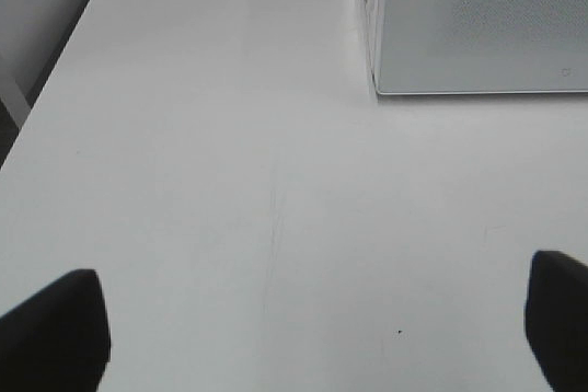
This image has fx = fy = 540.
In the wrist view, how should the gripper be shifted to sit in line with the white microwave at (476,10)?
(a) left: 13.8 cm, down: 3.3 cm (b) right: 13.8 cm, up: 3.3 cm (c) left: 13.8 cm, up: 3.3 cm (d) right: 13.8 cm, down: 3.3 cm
(b)
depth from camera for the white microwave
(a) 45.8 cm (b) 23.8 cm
(a)
